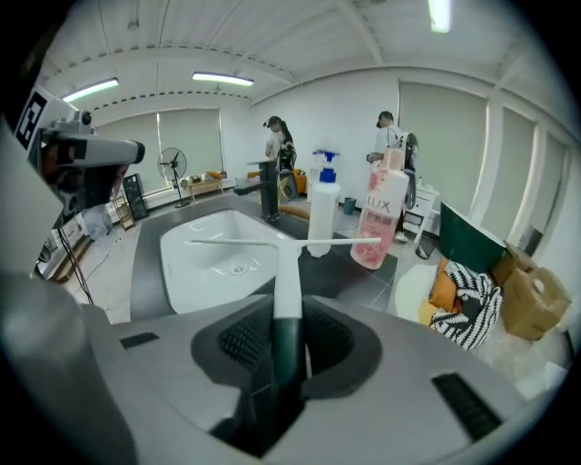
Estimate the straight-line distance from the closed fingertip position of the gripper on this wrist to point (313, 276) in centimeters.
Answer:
14.8

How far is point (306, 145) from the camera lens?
113.01 inches

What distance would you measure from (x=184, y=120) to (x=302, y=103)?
310.0cm

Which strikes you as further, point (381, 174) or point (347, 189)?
point (347, 189)

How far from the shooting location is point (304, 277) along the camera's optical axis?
24.1 cm

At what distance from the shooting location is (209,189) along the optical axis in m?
3.460

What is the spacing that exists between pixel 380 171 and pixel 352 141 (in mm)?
2728

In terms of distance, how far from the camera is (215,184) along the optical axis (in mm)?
3437

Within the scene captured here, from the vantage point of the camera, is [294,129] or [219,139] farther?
[219,139]

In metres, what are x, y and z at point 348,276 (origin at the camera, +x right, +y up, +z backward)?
(0.105, -0.087, -0.238)

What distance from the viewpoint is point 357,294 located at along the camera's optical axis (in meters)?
0.204

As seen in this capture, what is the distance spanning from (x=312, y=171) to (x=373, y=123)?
1.434 metres

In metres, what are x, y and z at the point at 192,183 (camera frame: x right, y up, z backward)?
(-2.720, 1.256, -3.135)

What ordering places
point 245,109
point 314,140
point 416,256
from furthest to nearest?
point 245,109, point 314,140, point 416,256

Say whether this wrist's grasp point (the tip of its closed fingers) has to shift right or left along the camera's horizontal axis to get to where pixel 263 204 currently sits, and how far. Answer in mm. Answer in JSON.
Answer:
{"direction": "left", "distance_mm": 89}

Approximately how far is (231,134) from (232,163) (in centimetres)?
86.5

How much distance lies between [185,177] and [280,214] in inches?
166.89

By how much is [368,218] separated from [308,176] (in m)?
3.170

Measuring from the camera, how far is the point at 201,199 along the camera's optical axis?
10.371ft

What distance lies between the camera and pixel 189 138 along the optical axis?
279.5cm

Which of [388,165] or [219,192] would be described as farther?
[219,192]

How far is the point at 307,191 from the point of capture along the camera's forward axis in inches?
128.20

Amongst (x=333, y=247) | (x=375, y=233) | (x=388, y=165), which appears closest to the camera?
(x=388, y=165)

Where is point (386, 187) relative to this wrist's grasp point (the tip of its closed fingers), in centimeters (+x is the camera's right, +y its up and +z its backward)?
(15.7, 12.1, -8.2)

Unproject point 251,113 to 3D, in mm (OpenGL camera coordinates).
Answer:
(-1277, 3716, -3473)

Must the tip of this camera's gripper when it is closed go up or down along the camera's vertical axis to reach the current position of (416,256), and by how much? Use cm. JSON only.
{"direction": "down", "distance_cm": 28.5}

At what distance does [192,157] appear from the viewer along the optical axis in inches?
121.30
